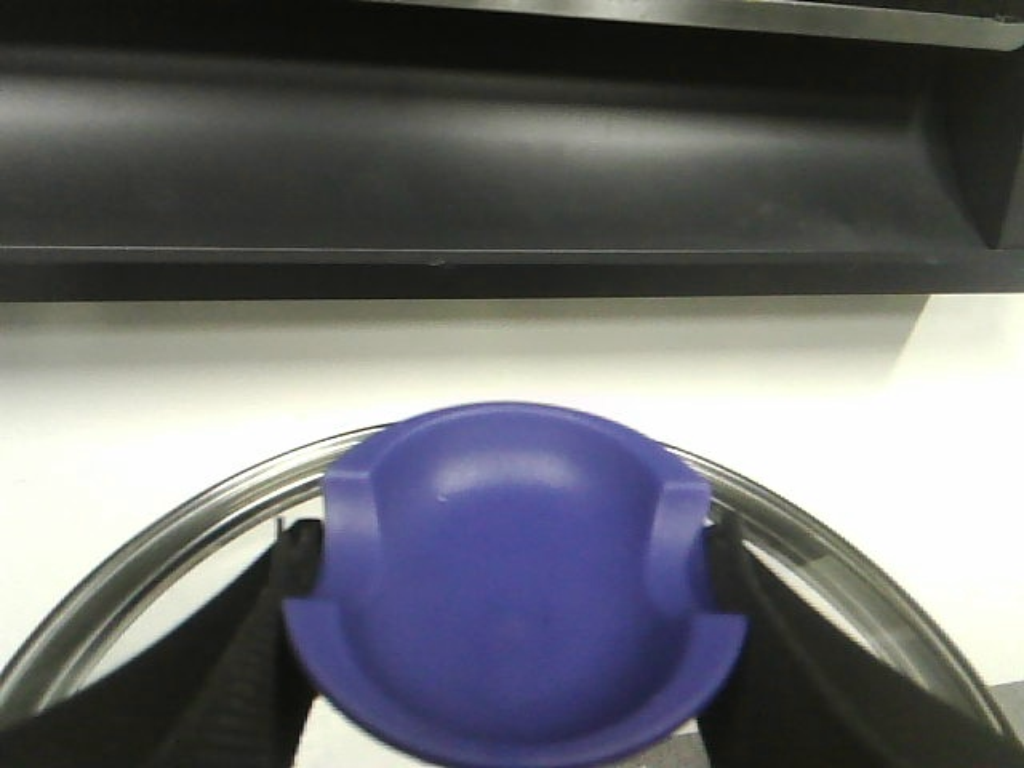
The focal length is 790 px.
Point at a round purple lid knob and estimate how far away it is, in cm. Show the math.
Position in the image: (506, 612)
Endpoints: (316, 585), (708, 585)
Span in the image = 708 - 316 = 392 px
Real span: about 5.3 cm
Depth = focal length * real span / span in the image = 790 * 5.3 / 392 = 10.7 cm
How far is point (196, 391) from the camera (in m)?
0.393
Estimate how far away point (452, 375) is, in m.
0.425
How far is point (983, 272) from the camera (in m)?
0.409
